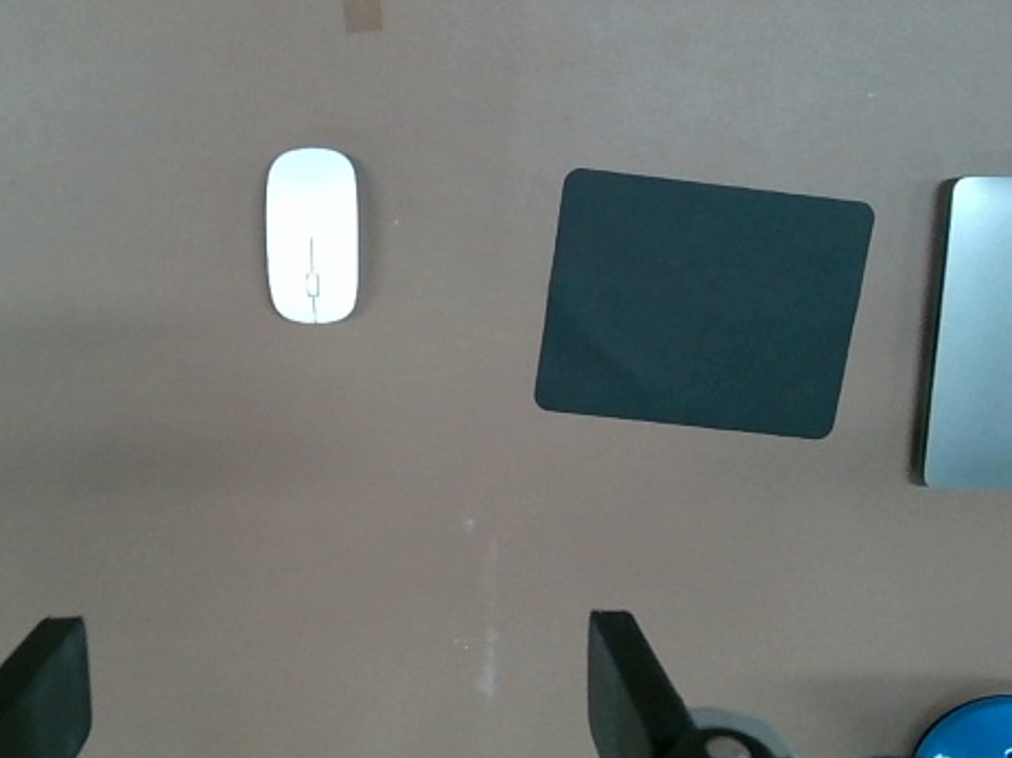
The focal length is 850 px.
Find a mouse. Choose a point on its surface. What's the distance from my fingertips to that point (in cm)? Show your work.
Where the fingertips would meet: at (342, 628), depth ≈ 16.4 cm
Mouse: at (313, 191), depth ≈ 53.4 cm
Forward = object depth − fingertip depth = 53.4 − 16.4 = 37.0 cm
Right of the fingertips ≈ -4.1 cm
Down from the fingertips ≈ -13.6 cm
Straight-line distance = √(forward² + right² + down²) = √(37.0² + (-4.1)² + (-13.6)²) = 39.6 cm
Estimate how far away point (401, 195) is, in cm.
55.2
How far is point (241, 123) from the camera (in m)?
0.545
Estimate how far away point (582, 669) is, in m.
0.602
